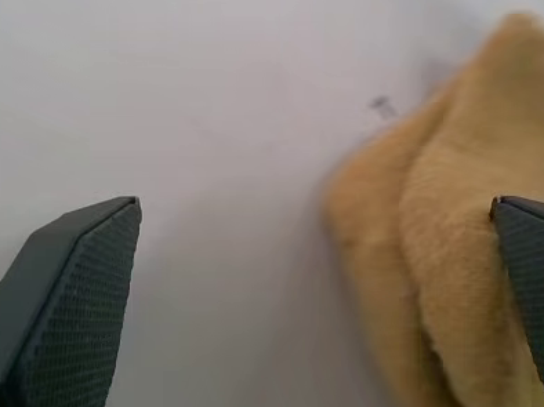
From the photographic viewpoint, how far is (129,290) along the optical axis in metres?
0.10

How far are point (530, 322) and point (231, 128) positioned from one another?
8.0 cm

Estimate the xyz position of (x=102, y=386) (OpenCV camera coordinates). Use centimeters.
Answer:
(-2.4, 2.6, 7.9)

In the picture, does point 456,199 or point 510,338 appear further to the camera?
point 456,199

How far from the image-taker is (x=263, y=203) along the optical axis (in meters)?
0.13

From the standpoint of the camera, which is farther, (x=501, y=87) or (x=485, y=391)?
(x=501, y=87)

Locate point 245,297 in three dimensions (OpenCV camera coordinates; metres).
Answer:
(-0.006, 0.019, 0.113)

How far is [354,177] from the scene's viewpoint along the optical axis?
0.458 ft

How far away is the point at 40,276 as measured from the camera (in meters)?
0.07

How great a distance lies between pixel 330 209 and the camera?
135 mm

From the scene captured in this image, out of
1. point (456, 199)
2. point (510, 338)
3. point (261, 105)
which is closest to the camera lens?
point (510, 338)

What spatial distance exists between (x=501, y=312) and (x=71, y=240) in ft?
0.24

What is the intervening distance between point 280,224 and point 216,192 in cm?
1.7

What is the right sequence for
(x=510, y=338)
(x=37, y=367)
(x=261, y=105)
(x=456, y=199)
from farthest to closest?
(x=261, y=105)
(x=456, y=199)
(x=510, y=338)
(x=37, y=367)

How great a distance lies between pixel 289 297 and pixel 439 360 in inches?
1.28

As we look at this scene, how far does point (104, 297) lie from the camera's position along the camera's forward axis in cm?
8.1

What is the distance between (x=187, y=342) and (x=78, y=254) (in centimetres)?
3.6

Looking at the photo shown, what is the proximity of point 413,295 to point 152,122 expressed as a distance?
7.0cm

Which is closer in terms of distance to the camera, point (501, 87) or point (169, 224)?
point (169, 224)

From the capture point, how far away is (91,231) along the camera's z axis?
8.1cm

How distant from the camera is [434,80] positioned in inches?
7.46

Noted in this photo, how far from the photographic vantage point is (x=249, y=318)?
0.364 ft

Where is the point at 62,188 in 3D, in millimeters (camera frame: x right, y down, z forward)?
(-41, -3, 107)
